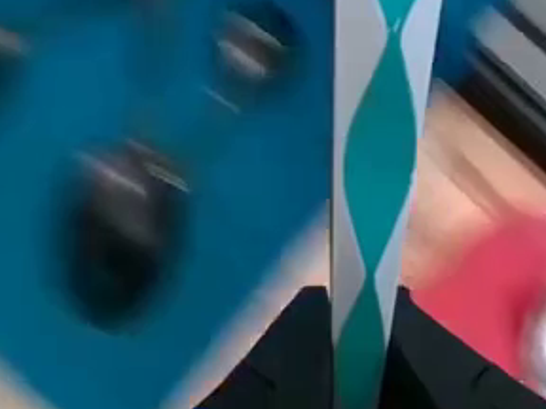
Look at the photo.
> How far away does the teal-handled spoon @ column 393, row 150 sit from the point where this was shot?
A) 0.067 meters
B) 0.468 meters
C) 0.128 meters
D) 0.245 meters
A
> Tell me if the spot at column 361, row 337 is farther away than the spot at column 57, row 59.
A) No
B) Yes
A
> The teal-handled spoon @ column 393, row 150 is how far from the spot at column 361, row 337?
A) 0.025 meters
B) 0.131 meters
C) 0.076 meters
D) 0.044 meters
A
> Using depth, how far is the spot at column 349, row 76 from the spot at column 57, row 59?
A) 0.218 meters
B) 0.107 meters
A
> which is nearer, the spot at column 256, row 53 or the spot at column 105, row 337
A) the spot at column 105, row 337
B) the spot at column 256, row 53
A
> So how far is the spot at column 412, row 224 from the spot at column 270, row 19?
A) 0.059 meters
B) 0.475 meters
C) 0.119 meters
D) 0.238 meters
C
